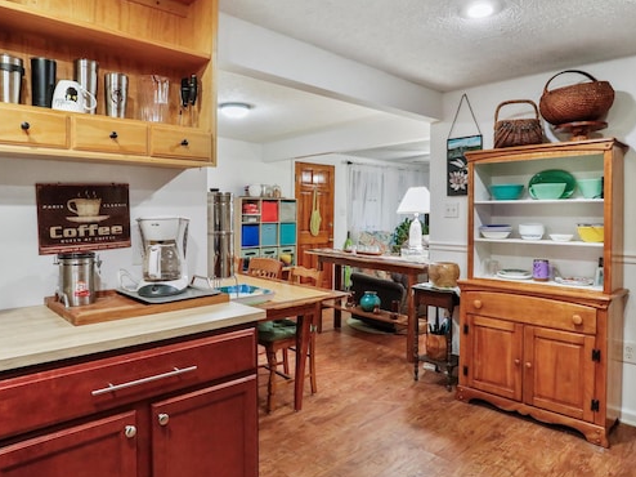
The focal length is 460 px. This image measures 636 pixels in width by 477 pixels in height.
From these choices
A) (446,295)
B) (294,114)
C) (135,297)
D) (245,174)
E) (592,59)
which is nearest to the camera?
(135,297)

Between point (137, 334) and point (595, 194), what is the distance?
8.44 feet

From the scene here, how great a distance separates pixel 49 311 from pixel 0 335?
1.05ft

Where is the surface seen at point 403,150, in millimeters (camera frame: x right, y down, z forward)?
(1178, -1218, 6323)

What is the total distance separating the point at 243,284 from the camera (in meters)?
3.02

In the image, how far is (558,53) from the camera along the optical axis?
2.65 m

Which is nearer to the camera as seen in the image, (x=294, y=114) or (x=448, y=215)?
(x=448, y=215)

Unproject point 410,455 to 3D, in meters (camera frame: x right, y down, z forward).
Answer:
(0.47, 1.11, 2.40)

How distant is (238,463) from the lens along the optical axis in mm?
1655

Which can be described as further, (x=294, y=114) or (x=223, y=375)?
(x=294, y=114)

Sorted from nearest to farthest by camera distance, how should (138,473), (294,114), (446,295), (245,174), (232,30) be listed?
(138,473) → (232,30) → (446,295) → (294,114) → (245,174)

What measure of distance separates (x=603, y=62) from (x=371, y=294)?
284 cm

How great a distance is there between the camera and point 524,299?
274 cm

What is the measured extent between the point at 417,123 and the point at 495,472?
3077 millimetres

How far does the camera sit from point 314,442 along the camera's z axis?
2532mm

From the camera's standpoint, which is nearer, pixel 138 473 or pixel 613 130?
pixel 138 473

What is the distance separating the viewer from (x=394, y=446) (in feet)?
8.18

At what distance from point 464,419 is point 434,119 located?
2.10m

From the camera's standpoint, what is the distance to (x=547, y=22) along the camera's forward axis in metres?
2.21

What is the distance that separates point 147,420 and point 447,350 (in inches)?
95.6

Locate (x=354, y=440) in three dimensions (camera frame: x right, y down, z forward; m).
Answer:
(0.20, 1.10, 2.56)

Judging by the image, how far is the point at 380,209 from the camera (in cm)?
821

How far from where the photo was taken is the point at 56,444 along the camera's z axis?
1.26 m
